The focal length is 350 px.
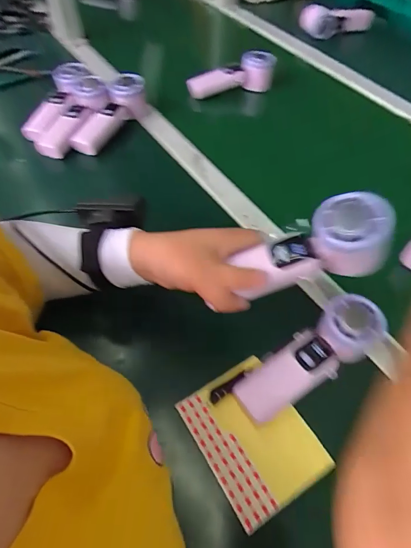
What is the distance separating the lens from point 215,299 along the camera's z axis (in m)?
0.306

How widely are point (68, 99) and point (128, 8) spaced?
636mm

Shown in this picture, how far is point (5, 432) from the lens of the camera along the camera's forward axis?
199 millimetres

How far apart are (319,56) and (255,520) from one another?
2.952 ft

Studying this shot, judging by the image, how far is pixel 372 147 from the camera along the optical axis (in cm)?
72.7

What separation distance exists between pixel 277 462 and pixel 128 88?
597 millimetres

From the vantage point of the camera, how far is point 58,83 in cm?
62.3

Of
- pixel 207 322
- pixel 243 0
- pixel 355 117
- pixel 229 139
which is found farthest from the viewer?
pixel 243 0

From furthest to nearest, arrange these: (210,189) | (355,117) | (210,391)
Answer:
(355,117), (210,189), (210,391)

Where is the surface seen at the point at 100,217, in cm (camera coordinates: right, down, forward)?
(-10.7, -5.8, 35.8)

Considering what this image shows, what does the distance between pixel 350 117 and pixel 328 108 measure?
0.051 meters

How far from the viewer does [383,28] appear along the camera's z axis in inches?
35.39

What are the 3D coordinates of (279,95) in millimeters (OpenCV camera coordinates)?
(149, -357, 703)

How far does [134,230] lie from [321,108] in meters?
0.524

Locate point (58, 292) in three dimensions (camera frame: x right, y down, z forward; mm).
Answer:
(-162, 20, 388)

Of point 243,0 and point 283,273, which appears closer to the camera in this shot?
point 283,273

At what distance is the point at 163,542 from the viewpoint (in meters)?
0.230

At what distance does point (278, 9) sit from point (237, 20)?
128 millimetres

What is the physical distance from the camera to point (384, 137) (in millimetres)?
709

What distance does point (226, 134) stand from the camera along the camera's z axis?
79.6 cm

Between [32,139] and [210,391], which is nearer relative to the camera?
[210,391]

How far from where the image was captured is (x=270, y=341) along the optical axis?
438 millimetres
